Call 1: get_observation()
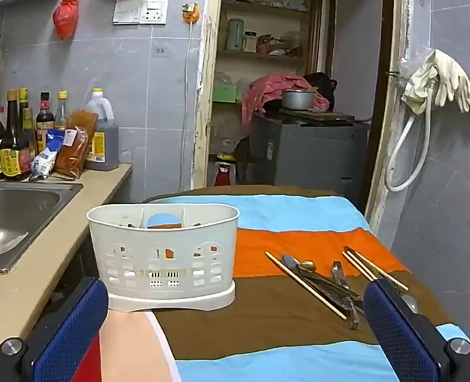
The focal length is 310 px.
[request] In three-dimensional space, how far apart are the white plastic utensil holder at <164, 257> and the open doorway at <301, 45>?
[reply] 2244 millimeters or so.
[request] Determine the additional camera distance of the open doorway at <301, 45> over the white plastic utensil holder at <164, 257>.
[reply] The open doorway at <301, 45> is 1806 millimeters farther back.
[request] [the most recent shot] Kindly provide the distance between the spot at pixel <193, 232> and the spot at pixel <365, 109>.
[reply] Close to 1503 millimeters.
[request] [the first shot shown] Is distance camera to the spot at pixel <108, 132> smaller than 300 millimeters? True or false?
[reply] false
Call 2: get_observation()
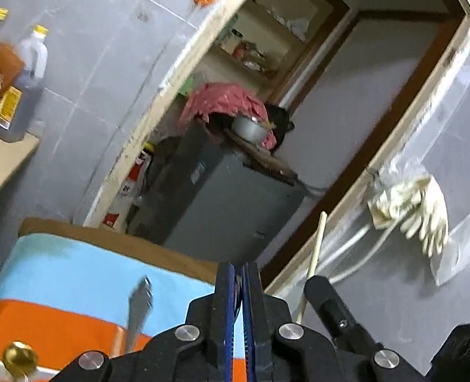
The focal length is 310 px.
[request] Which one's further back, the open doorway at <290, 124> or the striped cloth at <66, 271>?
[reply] Farther: the open doorway
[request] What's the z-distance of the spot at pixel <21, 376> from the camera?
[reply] It's roughly 152 millimeters from the lens.
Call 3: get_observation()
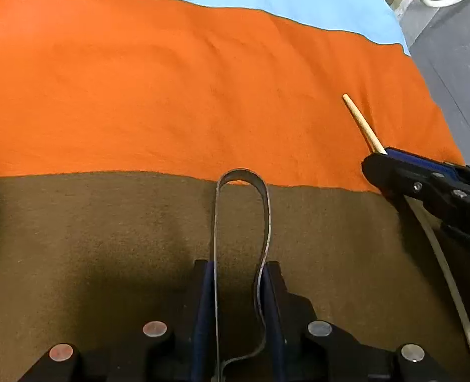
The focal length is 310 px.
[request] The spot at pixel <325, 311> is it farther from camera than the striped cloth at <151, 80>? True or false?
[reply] false
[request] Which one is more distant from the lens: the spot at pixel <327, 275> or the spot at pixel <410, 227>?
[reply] My answer is the spot at pixel <410, 227>.
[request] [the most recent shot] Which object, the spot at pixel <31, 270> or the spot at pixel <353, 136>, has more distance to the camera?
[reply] My answer is the spot at pixel <353, 136>.
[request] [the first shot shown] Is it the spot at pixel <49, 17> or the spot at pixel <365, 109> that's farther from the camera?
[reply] The spot at pixel <365, 109>, by depth.
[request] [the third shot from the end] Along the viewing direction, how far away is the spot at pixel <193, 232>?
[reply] It's roughly 344 millimeters from the lens.
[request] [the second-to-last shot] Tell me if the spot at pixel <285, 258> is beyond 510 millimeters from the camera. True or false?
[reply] true
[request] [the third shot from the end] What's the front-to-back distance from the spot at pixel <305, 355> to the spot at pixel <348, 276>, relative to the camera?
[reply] My estimate is 166 millimeters.
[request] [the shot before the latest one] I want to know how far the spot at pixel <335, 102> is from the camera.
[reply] The camera is 1614 millimeters from the spot at pixel <335, 102>.
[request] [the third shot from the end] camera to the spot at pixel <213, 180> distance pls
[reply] Looks like 2165 millimeters.
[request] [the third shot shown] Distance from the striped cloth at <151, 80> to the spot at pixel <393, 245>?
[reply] 157 millimeters or so.
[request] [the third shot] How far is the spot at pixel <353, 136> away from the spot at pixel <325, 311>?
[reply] Around 109 millimeters, point to point.
